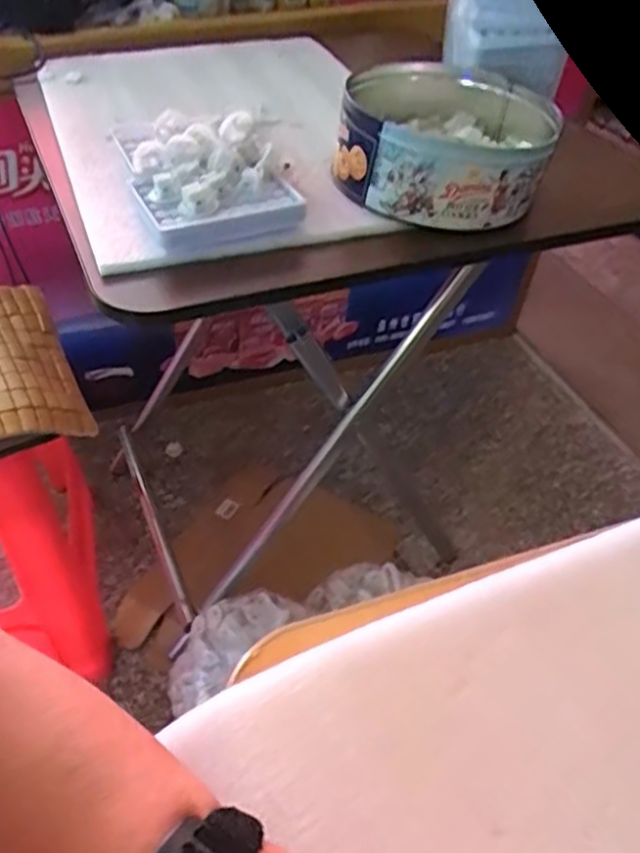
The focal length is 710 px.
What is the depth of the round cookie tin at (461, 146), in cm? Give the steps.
Edge pixels: (336, 146), (556, 146)
True size ≈ 20.0 cm
Apparent size = 556 - 336 = 220 px
Distance from the camera = focal length × true size / apparent size = 710 × 20.0 / 220 = 64.5 cm
